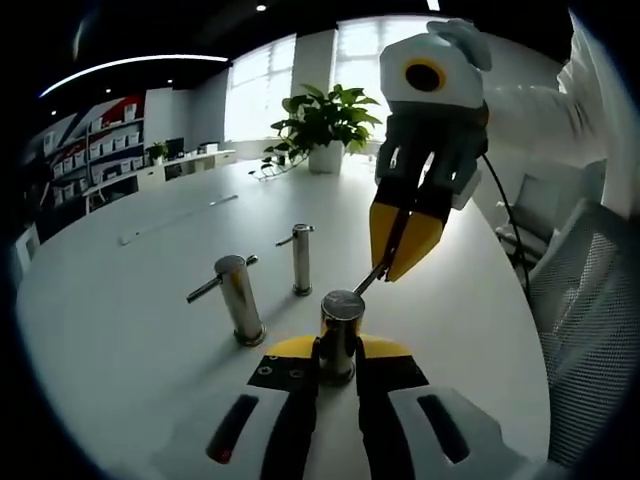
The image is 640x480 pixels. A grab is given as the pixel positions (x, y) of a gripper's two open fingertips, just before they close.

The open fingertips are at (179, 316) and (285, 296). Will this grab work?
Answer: Yes

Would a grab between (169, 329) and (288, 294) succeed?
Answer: Yes

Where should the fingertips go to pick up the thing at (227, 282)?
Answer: [[217, 296], [263, 307]]

